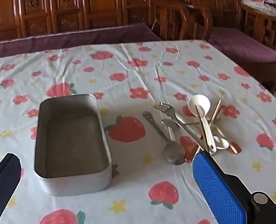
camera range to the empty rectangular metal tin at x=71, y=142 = 40.6 cm.
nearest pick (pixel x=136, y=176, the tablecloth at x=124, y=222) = The tablecloth at x=124, y=222.
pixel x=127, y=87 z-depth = 57.9 cm.
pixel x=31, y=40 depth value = 115.3 cm.
